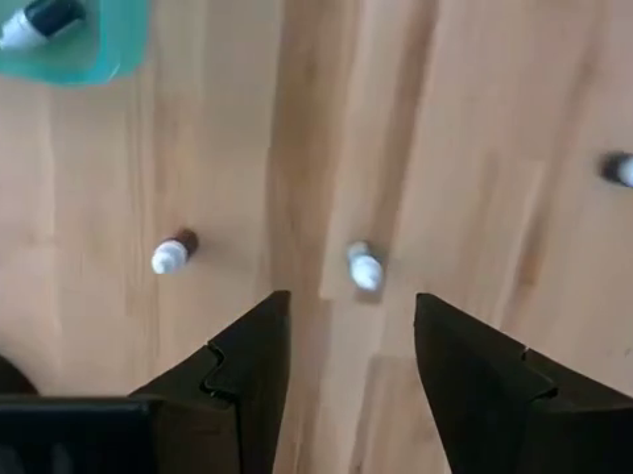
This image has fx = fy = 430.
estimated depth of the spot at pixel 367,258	10.5 inches
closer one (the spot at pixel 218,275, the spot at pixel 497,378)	The spot at pixel 497,378
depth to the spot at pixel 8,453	1.4 inches
